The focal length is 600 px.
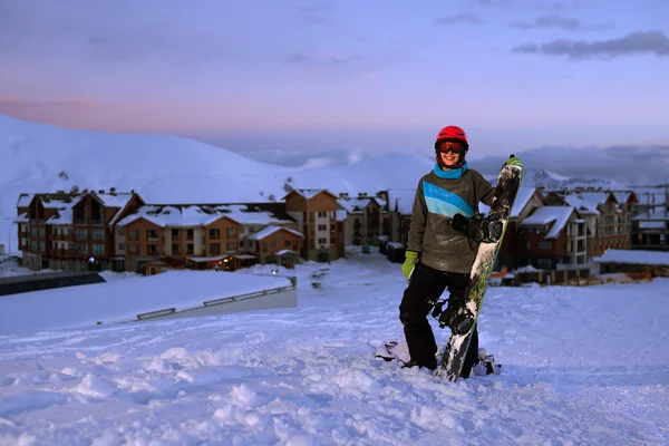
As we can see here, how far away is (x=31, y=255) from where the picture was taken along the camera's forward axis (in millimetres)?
50031

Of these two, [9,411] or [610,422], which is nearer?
[9,411]

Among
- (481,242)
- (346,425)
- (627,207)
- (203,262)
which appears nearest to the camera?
(346,425)

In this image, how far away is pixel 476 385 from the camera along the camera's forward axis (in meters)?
5.77

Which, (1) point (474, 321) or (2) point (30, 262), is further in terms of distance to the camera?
(2) point (30, 262)

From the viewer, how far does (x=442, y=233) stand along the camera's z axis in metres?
6.39

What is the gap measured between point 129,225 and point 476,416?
42137mm

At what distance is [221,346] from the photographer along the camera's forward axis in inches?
438

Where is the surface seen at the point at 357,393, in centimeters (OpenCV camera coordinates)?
(19, 142, 500)

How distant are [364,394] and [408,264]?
6.08 ft

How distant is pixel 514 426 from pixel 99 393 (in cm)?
320

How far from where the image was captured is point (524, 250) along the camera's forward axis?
4666cm

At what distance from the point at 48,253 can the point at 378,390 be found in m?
48.8

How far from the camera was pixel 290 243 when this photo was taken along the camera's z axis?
4838 cm

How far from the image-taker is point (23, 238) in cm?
5212

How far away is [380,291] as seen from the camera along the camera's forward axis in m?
31.0

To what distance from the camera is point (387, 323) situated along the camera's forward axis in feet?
45.1

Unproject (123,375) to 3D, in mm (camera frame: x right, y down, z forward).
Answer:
(-1930, 1390, 5469)

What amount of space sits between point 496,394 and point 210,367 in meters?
2.76

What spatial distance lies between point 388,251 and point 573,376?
4606 cm

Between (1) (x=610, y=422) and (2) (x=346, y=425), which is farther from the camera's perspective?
(1) (x=610, y=422)

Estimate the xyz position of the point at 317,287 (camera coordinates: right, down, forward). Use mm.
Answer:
(-1061, 3935, 36750)

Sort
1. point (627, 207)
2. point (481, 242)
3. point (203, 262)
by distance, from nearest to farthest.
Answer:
point (481, 242) → point (203, 262) → point (627, 207)
